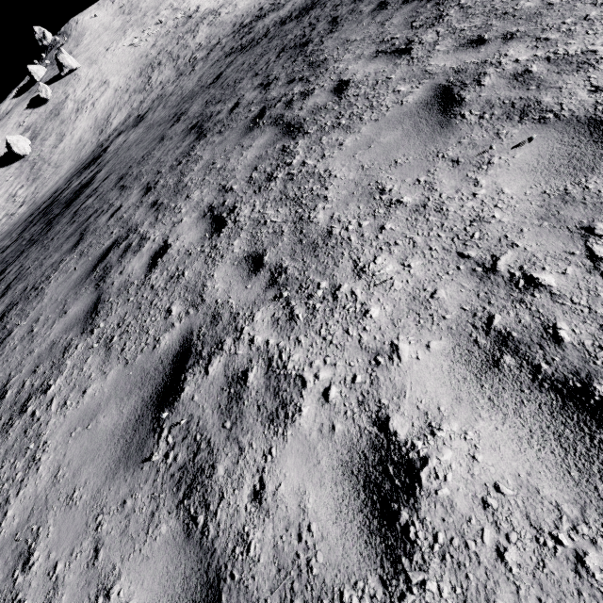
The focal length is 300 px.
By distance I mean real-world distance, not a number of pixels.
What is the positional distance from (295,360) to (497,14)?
18.1ft

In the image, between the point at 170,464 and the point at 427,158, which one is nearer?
the point at 170,464

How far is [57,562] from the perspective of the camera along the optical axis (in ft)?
6.77

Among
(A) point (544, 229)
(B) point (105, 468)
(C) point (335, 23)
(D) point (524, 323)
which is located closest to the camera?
(D) point (524, 323)

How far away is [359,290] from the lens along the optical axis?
2359 mm

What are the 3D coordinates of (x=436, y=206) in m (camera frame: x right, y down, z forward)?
(1.15, -0.80, 2.56)

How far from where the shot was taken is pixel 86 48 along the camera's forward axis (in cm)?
4875

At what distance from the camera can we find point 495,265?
204cm

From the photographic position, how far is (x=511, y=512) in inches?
51.9

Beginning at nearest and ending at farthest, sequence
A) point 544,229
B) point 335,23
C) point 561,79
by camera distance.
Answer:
point 544,229, point 561,79, point 335,23

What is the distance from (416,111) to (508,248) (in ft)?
7.82

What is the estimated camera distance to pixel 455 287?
2.06 metres

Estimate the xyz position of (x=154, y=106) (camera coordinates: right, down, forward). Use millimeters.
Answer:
(-10759, -14197, 22000)

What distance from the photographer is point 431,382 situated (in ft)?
5.77

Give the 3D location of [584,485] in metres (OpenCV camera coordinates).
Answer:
(1.20, 0.78, 1.28)

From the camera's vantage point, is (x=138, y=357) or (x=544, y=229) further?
(x=138, y=357)

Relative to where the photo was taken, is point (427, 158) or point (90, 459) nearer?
point (90, 459)

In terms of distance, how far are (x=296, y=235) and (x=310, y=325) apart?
119 centimetres

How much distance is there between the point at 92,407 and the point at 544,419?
3527 mm

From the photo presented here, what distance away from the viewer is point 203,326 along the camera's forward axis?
2.91 m

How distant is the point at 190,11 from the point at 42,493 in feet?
197

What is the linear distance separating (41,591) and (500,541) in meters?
2.80

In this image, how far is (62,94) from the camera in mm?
39750
